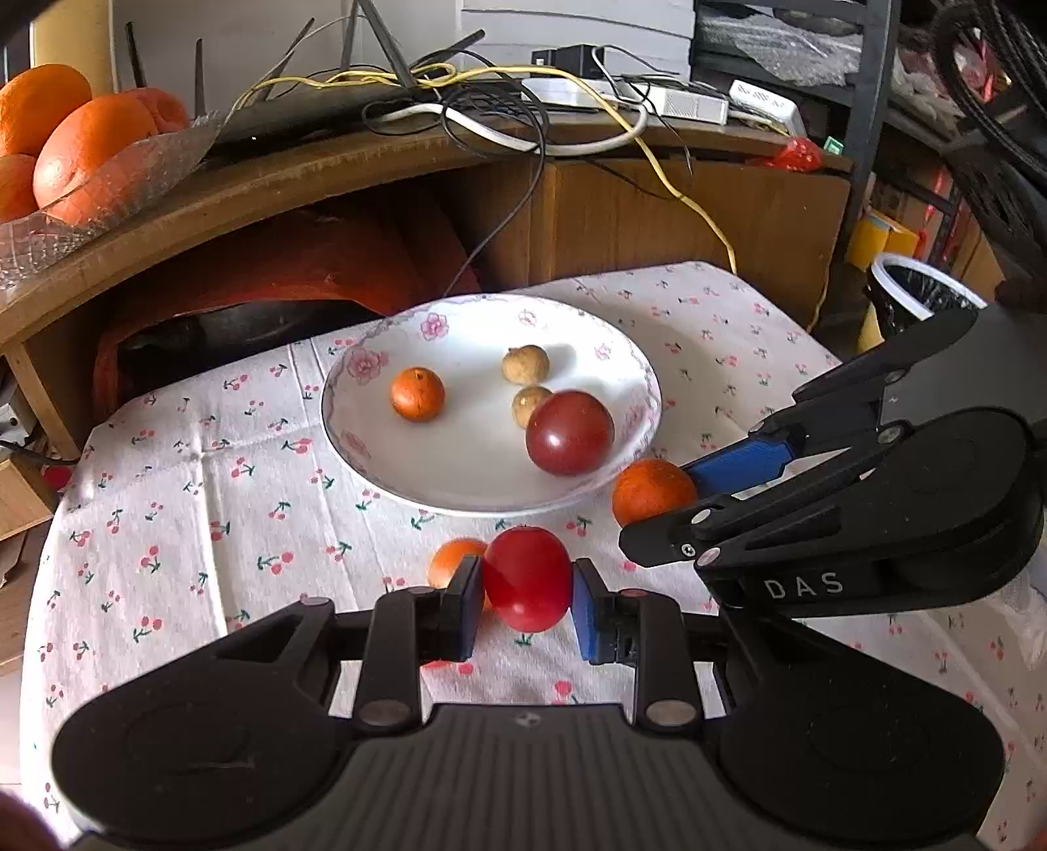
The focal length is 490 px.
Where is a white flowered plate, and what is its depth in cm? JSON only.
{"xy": [356, 446], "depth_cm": 23.6}
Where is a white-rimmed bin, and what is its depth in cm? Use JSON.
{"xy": [917, 288], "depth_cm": 54.0}
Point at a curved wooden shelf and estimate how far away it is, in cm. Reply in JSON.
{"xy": [326, 176], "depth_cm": 23.4}
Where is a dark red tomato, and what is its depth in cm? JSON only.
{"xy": [569, 431], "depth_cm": 22.0}
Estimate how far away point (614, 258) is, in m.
0.394
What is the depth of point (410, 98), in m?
0.326
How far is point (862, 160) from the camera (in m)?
0.437
